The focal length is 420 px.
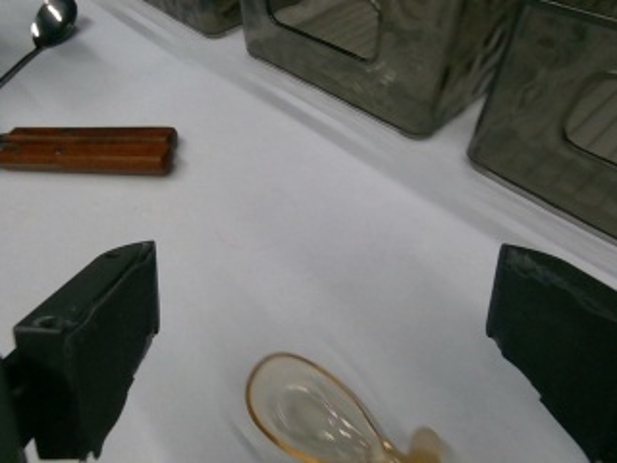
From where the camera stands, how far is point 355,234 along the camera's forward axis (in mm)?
183

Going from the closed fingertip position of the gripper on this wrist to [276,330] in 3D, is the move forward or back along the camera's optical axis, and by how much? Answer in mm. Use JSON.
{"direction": "forward", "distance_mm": 42}

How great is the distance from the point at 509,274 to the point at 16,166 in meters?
0.239

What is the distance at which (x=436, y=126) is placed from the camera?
0.730ft

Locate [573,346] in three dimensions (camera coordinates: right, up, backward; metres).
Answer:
(0.046, -0.020, -0.076)

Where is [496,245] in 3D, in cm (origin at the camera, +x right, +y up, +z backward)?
(7.7, -0.6, -17.7)

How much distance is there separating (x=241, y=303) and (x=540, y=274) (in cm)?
10.8

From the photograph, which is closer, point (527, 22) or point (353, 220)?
point (527, 22)

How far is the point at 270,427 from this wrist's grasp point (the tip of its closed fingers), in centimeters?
6.1

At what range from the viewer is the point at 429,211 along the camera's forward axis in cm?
19.0

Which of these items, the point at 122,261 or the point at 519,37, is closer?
the point at 122,261

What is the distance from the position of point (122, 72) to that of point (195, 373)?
0.230 metres

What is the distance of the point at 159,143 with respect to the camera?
209 millimetres

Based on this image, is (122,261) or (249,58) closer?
(122,261)

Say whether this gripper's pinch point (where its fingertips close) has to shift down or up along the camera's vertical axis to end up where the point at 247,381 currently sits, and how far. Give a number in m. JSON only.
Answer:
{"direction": "down", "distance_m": 0.045}

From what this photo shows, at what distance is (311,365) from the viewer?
14.6 cm

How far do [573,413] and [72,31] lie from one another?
1.310 feet

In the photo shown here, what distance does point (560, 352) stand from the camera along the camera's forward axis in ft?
0.259

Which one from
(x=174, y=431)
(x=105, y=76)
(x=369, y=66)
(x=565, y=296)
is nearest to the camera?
(x=565, y=296)

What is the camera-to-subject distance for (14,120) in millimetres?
252

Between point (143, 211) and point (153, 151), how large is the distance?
3.2 cm

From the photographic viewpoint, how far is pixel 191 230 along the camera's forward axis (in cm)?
18.8

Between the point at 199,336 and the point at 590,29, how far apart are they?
0.557 ft

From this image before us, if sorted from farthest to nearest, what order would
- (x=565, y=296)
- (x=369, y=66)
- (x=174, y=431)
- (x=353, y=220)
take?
(x=369, y=66)
(x=353, y=220)
(x=174, y=431)
(x=565, y=296)

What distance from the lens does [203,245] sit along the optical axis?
0.597 feet

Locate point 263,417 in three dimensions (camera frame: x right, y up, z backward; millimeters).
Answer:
(-15, -61, -135)

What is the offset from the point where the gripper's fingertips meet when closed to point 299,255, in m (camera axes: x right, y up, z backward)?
(-0.005, -0.004, -0.064)
